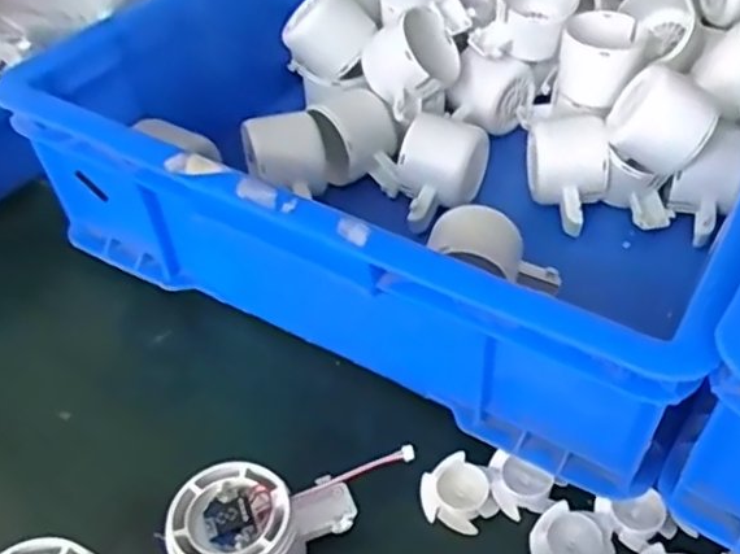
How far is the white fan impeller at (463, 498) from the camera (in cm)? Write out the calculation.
Edge pixels: (462, 451), (462, 535)
True size ≈ 4.4 cm
Size in the image = 535 - 451 = 84 px
Focal length ≈ 780 px
Depth = focal length · true size / size in the image = 780 · 4.4 / 84 = 40.9 cm
